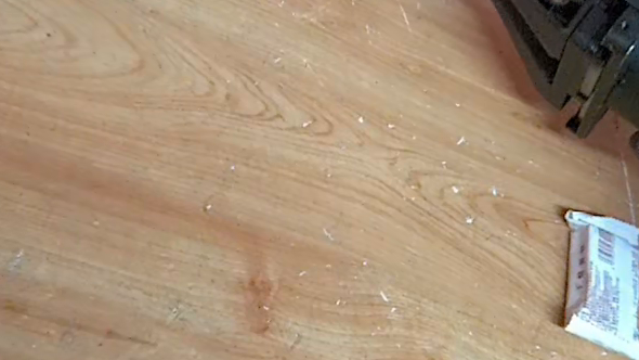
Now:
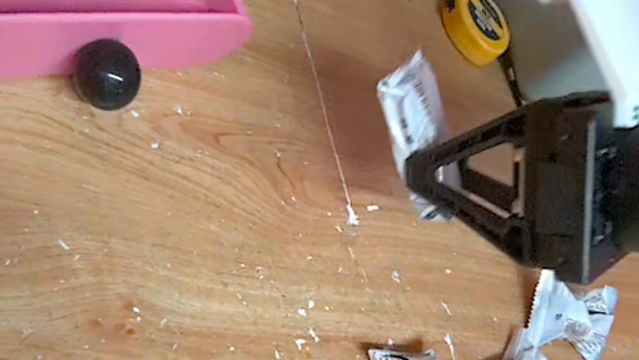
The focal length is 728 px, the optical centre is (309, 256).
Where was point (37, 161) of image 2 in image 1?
[371, 219]
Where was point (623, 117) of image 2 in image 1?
moved
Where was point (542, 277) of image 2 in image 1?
out of view
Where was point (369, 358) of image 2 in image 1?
out of view
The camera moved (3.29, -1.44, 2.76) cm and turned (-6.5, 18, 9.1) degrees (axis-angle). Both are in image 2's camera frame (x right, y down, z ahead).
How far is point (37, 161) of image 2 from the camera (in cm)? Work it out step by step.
In image 1: (371, 219)
Lens distortion: small
With the camera's turn undone = (371, 219) rotated by (6.5, -18, -9.1) degrees = (125, 142)
Disparity in x = 125 - 37 = 88 px
Pixels from centre = 125 - 309 = -184 px
Depth = (focal length * move right - pixels from centre * move ahead) / disparity = (728 * 3.29 - (-184) * 2.76) / 88 = (2395.12 - (-507.84)) / 88 = 2902.96 / 88 = 33.0 cm
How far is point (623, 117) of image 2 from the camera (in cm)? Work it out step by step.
In image 1: it moved, so can't triangulate
Depth ~ 29.5 cm
